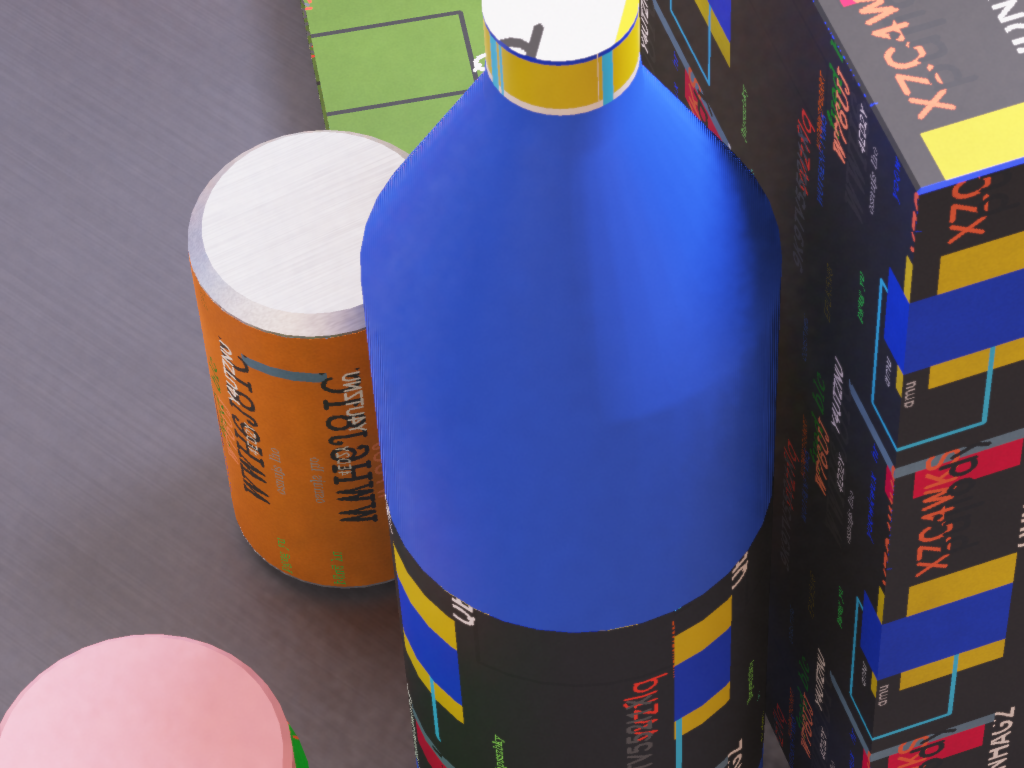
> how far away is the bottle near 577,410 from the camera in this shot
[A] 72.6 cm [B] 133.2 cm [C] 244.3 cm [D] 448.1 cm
[A]
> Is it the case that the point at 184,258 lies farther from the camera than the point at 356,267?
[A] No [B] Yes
[B]
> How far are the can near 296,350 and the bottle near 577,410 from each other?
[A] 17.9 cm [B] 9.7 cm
[A]
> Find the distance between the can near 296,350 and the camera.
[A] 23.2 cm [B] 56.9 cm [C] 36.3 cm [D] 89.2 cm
[D]
